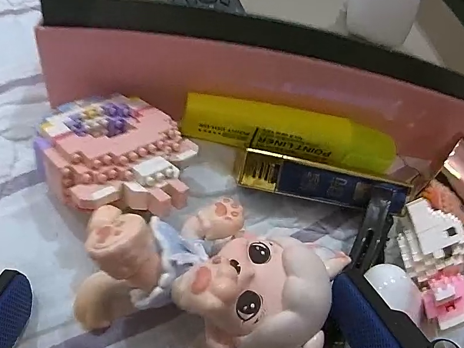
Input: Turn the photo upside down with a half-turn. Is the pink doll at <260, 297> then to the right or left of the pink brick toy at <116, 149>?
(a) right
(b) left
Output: b
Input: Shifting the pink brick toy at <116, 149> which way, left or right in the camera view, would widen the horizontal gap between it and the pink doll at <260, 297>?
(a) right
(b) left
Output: b
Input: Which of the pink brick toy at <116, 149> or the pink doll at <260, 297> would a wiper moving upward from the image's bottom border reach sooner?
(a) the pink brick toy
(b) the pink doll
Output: b
